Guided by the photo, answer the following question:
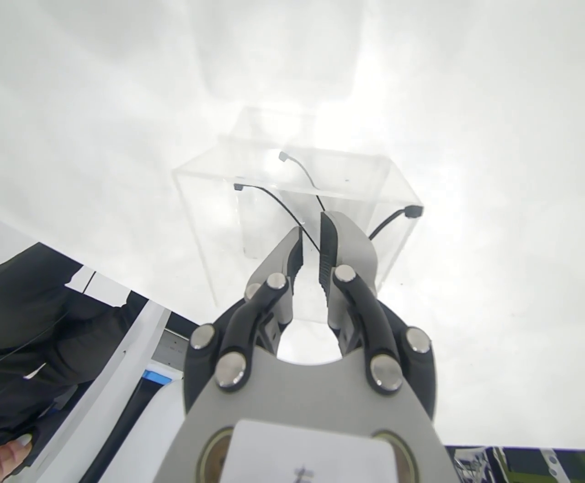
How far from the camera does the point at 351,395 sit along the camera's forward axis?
5.3 cm

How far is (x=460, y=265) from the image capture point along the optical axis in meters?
0.146

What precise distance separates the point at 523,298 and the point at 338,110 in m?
0.196

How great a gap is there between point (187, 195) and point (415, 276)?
17.6 cm

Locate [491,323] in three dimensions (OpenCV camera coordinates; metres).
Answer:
(0.160, 0.086, 0.180)

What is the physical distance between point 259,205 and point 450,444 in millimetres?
700

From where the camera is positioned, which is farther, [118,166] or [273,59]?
[118,166]

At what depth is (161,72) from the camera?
0.316 feet

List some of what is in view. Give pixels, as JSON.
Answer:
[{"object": "clear plastic box", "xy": [215, 173]}]

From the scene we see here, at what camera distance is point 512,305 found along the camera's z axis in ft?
0.538

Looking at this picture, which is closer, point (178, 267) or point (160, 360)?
point (178, 267)

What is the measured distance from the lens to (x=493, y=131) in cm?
9.5

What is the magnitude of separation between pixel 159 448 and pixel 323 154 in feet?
1.257

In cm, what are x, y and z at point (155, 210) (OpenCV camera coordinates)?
(-11.3, -1.1, 14.8)

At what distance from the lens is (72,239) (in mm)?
176

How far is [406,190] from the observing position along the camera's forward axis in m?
0.116

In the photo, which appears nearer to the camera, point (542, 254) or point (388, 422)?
point (388, 422)

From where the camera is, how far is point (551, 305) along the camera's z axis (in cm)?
15.8
